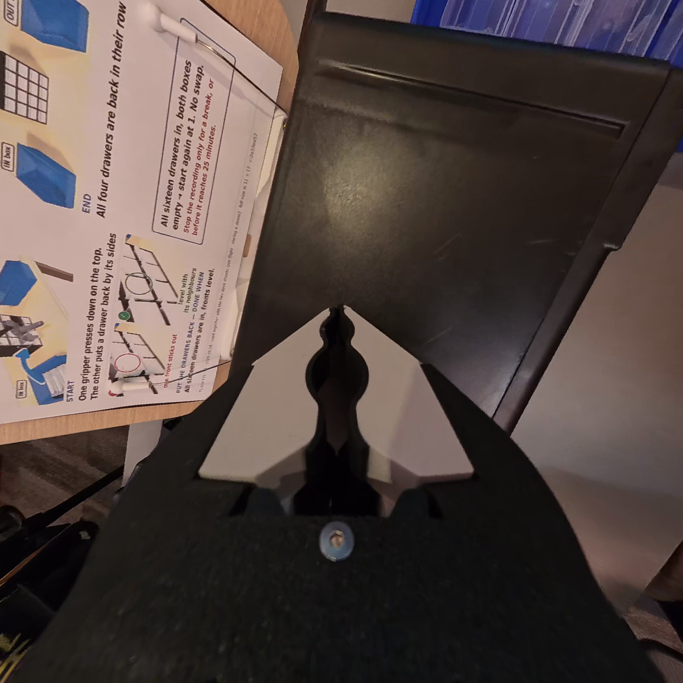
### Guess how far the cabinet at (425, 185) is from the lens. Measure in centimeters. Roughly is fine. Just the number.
13

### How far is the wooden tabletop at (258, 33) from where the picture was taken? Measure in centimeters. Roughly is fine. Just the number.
20

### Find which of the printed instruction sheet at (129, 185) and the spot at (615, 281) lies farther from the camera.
spot at (615, 281)

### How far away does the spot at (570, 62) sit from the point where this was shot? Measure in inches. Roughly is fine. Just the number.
4

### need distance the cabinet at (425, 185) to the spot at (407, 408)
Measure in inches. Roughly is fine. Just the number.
4

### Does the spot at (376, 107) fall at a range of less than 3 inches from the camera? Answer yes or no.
No.

